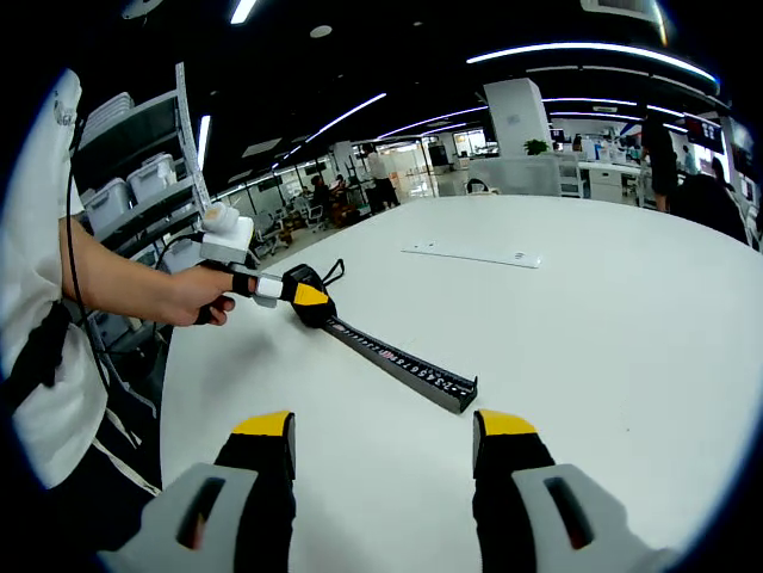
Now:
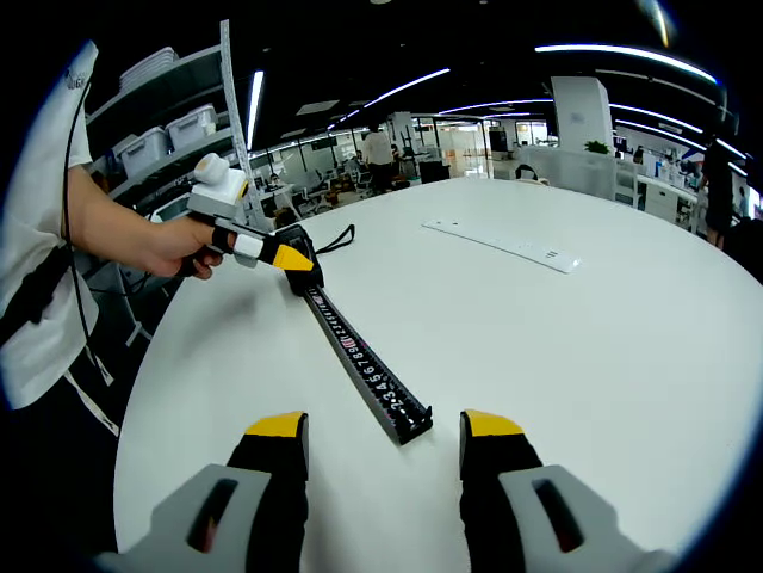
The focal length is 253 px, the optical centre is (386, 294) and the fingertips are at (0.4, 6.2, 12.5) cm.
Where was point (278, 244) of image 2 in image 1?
[296, 283]
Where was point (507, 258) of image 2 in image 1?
[483, 266]
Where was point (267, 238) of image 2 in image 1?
[283, 279]
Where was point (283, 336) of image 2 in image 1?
[317, 366]
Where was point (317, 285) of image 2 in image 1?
[332, 316]
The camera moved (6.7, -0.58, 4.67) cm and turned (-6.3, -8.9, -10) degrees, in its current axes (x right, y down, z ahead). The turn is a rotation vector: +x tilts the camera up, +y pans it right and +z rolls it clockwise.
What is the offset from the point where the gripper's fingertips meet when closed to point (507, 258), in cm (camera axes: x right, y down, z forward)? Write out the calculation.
Match in image 1: (483, 266)
Lens distortion: too large to triangulate
Depth by eye ~ 30.7 cm
Right of the camera ~ 16.0 cm
Down from the camera ~ -4.8 cm
Offset = (right, down, depth) - fingertips = (16.0, -4.8, 30.7) - (0.4, 6.2, 12.5) = (15.6, -11.0, 18.2) cm
Between the fingers? no
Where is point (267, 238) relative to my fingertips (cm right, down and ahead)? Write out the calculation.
Match in image 1: (283, 279)
Lens distortion: too large to triangulate
Depth by eye ~ 27.5 cm
Right of the camera ~ -14.3 cm
Down from the camera ~ -6.8 cm
Offset = (right, down, depth) - fingertips = (-14.3, -6.8, 27.5) - (0.4, 6.2, 12.5) = (-14.7, -13.0, 15.0) cm
Between the fingers? no
